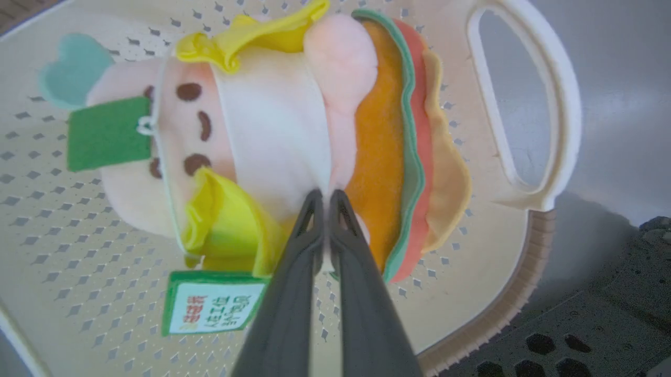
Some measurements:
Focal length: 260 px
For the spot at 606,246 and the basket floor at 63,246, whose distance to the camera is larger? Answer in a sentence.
The spot at 606,246 is more distant.
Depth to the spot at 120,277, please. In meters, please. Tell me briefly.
0.194 metres, roughly.
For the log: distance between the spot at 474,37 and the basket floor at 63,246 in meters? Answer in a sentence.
It comes to 0.287 metres.
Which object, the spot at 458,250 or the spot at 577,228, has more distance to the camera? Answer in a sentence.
I think the spot at 577,228.
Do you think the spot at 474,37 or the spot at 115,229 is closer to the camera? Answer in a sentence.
The spot at 474,37 is closer.
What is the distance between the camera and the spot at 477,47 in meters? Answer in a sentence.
Its depth is about 0.136 metres.
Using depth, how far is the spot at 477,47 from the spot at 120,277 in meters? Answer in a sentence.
I'd say 0.289 metres.
